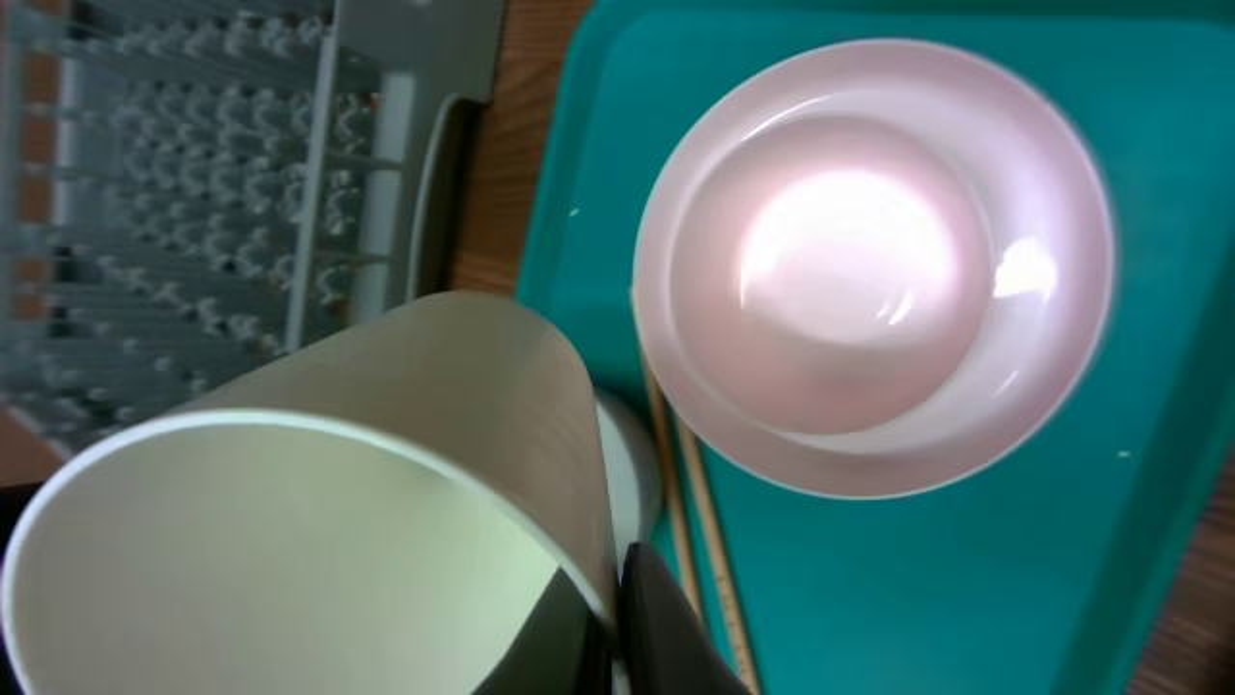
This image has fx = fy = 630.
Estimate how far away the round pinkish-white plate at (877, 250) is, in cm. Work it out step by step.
Actual size ≈ 18.4 cm
Edges: (635, 269), (1114, 269)
Size in pixels = 1114 - 635 = 479 px
Distance = focal length · actual size / size in pixels = 630 · 18.4 / 479 = 24.2 cm
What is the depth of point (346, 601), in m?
0.119
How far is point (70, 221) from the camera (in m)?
0.620
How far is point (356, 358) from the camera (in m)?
0.089
